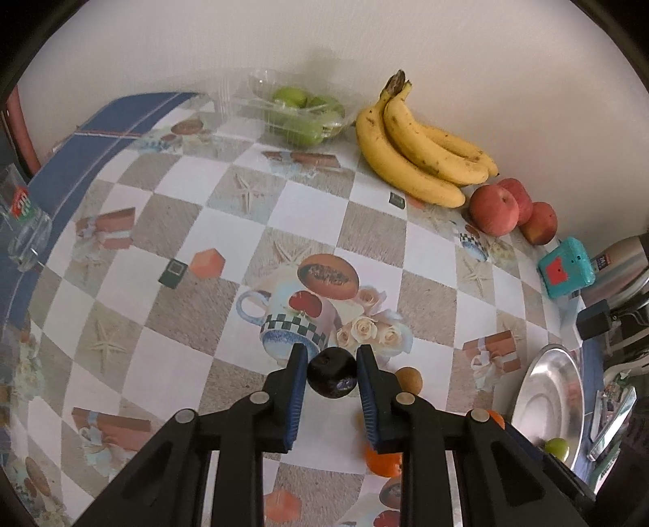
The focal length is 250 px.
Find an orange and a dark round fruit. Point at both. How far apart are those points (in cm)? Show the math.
Orange: at (386, 465), depth ~ 13.2 cm
Dark round fruit: at (332, 368), depth ~ 11.6 cm
Difference across the image ~ 8.9 cm
Depth difference = 13.2 - 11.6 = 1.6 cm
Distance = sqrt(difference across the image**2 + depth difference**2) = sqrt(8.9**2 + 1.6**2) = 9.0 cm
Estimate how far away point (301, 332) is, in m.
0.187
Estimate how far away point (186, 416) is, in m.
0.062
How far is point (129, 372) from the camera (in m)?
0.138
